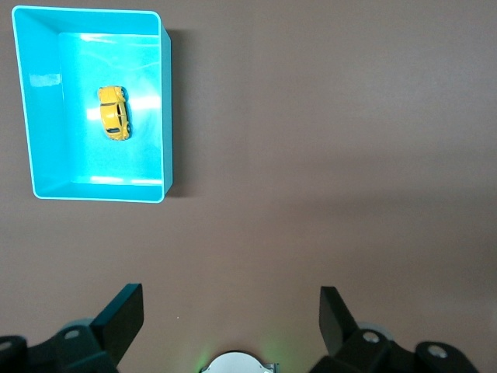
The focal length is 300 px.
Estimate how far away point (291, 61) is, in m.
0.593
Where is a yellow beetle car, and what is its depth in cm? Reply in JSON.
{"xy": [112, 112], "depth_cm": 58.2}
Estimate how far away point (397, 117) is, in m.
0.617
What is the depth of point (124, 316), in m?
0.130
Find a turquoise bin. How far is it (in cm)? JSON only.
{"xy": [74, 52], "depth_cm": 58.7}
